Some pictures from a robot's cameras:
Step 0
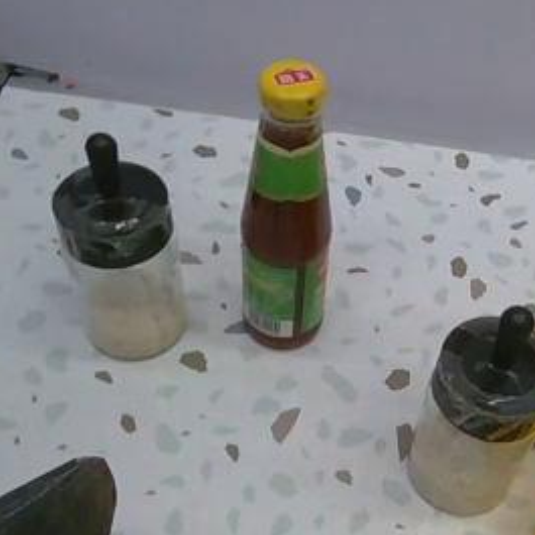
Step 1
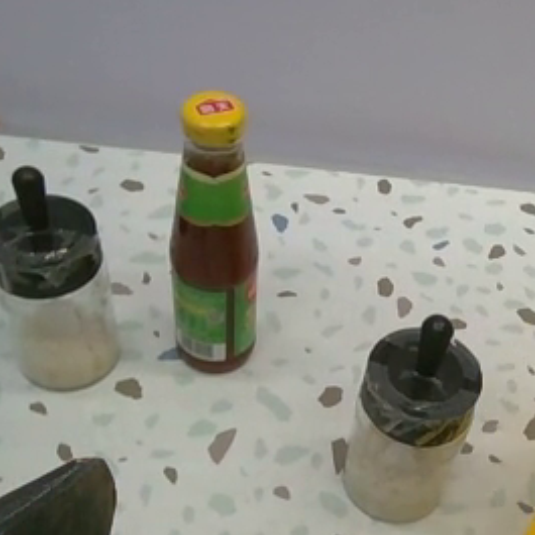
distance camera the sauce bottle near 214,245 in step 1 Close to 17.4 in.
